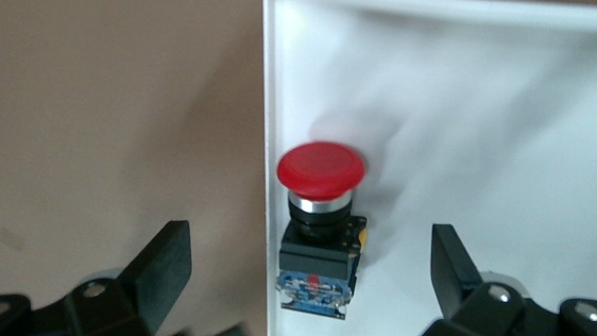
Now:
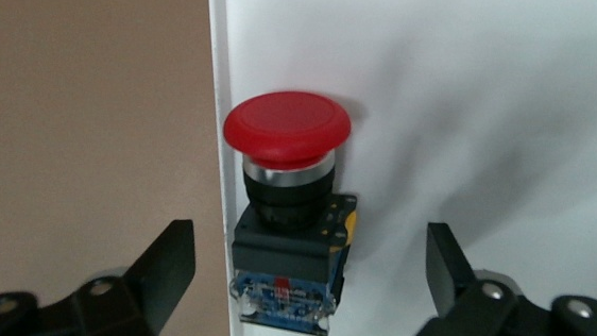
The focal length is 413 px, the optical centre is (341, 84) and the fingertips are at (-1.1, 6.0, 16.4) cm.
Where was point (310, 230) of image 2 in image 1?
[334, 242]
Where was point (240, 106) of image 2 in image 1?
[288, 154]
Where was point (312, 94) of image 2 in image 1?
[339, 146]
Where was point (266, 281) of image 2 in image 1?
[301, 278]
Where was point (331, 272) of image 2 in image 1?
[349, 272]
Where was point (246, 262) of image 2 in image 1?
[288, 264]
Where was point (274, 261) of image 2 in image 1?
[308, 263]
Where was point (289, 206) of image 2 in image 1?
[321, 226]
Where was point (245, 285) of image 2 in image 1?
[287, 281]
